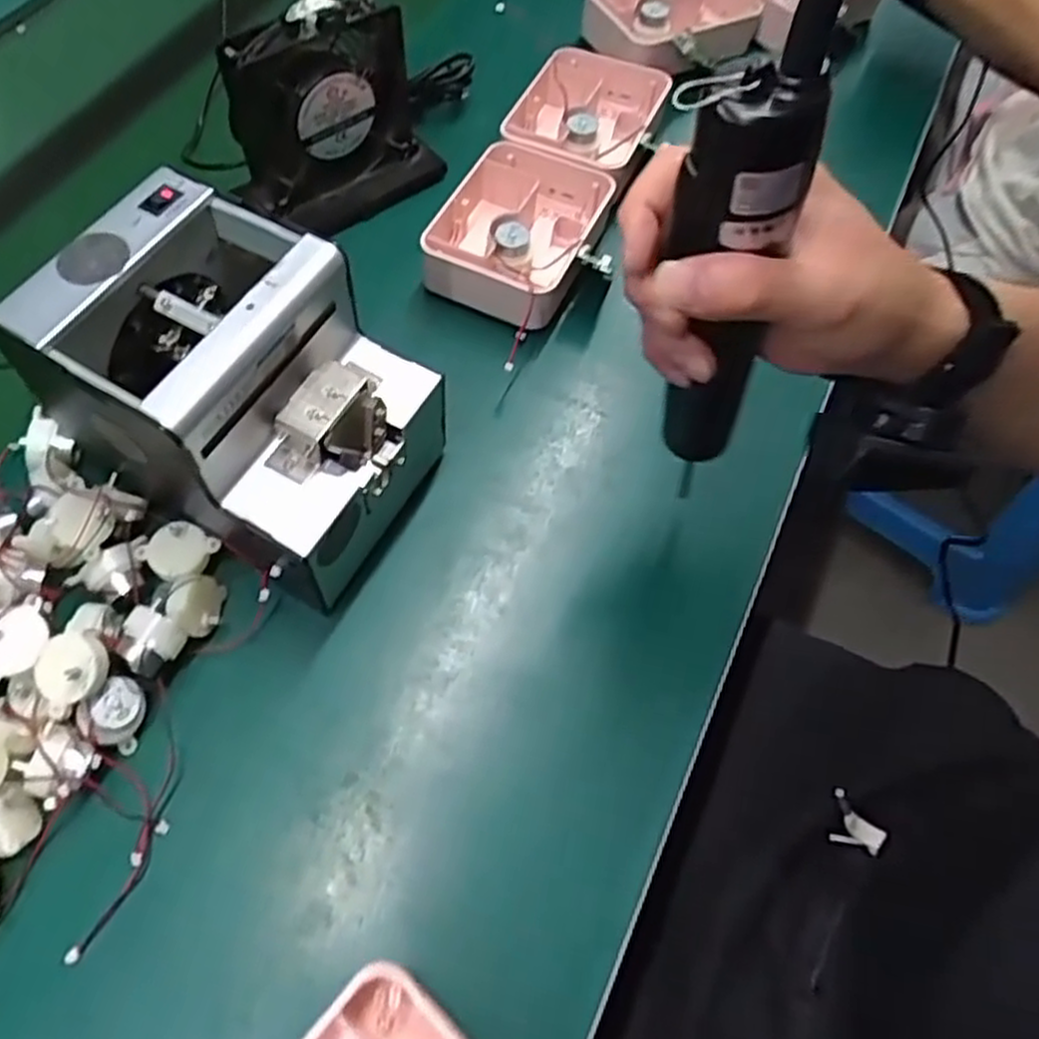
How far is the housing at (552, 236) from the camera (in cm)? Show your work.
Endpoints: (545, 151), (479, 312)
Real span ≈ 12.4 cm
Apparent span = √((545 - 479)² + (312 - 151)²) = 174 px
Focal length ≈ 790 px
Distance = focal length · real span / apparent span = 790 · 12.4 / 174 = 56.3 cm
